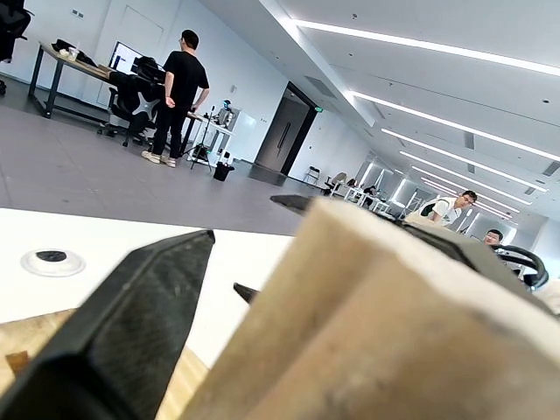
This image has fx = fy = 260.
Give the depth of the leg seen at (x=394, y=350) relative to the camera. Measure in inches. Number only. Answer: 2.0
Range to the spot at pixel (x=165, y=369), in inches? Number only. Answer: 2.7
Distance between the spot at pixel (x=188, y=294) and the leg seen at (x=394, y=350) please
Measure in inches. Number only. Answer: 2.2
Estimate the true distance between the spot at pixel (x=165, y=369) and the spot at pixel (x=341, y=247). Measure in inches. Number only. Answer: 2.2
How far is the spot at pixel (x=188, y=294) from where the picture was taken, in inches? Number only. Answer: 3.0
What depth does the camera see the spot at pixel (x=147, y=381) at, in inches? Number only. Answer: 2.5
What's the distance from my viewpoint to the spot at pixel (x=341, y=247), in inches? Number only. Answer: 2.5
